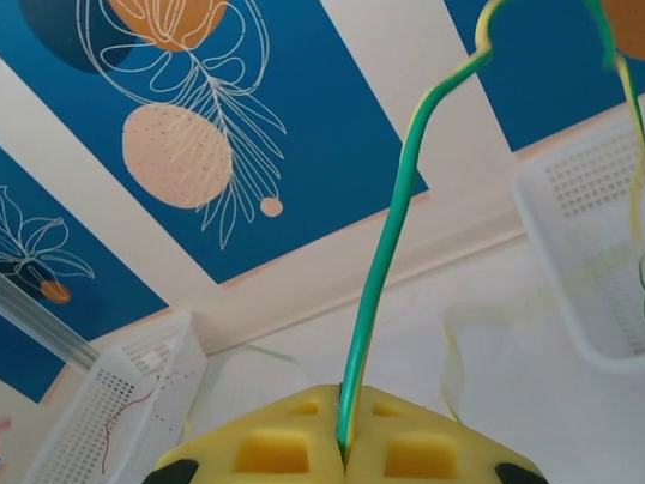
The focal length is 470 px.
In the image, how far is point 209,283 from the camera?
85.8 centimetres

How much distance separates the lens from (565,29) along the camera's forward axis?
53.4 cm

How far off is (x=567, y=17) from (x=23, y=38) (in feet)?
2.242

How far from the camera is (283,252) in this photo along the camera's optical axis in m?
0.793

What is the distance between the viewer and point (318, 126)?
2.125 feet

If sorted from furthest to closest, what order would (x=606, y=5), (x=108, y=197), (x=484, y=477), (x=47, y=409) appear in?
(x=47, y=409) → (x=108, y=197) → (x=606, y=5) → (x=484, y=477)

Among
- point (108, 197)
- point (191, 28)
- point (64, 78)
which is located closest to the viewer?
point (191, 28)

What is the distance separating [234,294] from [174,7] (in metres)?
0.480

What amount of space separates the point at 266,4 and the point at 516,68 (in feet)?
1.028

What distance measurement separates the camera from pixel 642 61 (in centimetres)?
54.3

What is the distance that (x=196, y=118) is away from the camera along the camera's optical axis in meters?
0.664

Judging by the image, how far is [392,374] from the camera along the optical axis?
0.637m

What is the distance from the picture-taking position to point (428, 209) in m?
0.705

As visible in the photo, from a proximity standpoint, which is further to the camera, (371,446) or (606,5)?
(606,5)

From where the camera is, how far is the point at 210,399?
2.738 feet

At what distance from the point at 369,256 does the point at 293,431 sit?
707mm

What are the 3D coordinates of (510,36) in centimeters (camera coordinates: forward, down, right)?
(54.6, -24.4, 22.3)

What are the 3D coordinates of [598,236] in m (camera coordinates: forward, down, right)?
(0.597, -0.007, 0.360)

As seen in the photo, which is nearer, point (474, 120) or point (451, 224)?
point (474, 120)

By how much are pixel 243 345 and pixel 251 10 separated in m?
0.589

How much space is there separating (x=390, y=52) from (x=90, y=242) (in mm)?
602

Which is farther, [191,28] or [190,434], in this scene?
[190,434]

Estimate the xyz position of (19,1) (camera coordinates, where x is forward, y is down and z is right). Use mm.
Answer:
(599, -302, -380)
